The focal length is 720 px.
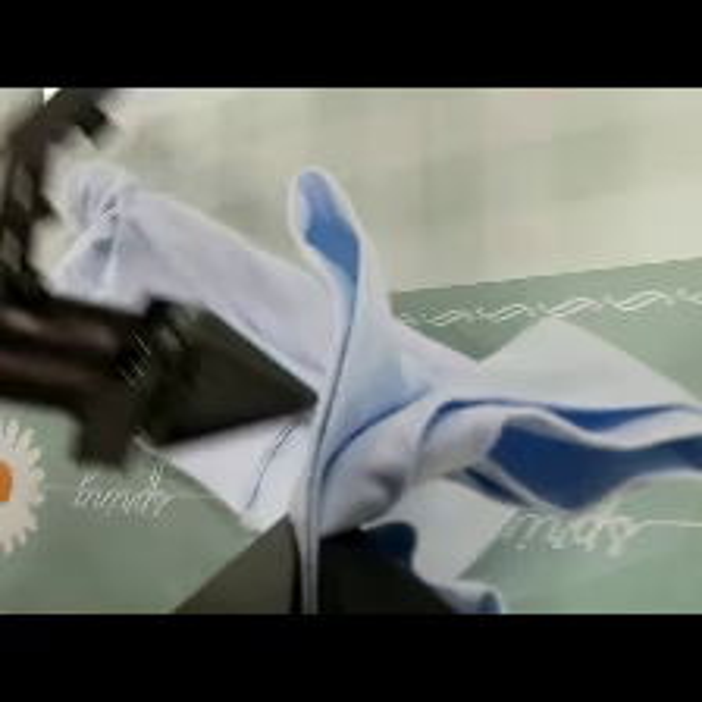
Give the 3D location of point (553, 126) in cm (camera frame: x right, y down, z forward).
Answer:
(14.2, -15.1, 41.1)

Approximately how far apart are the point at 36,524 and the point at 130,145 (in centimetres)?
31.6

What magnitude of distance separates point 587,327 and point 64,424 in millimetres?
402

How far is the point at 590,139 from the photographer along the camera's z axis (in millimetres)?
400

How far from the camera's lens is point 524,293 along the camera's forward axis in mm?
411

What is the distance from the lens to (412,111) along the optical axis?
45.5 cm

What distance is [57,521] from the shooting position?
1.892 feet

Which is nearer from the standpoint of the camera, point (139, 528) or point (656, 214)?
point (656, 214)

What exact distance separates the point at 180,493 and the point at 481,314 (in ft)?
0.79

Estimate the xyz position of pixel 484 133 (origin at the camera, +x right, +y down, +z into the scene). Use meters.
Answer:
(0.107, -0.154, 0.431)

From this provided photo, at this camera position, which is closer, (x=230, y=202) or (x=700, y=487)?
(x=700, y=487)

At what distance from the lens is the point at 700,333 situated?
0.36 meters

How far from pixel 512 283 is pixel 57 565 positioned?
40.6 centimetres

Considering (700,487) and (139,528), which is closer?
(700,487)

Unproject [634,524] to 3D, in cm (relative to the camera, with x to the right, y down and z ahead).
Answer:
(16.1, 6.6, 35.1)

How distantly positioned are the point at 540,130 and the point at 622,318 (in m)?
0.12

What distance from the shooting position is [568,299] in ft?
1.31

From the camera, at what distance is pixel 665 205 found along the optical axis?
1.244 ft

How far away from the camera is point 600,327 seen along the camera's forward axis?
39.0cm

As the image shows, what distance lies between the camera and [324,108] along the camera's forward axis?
0.49m
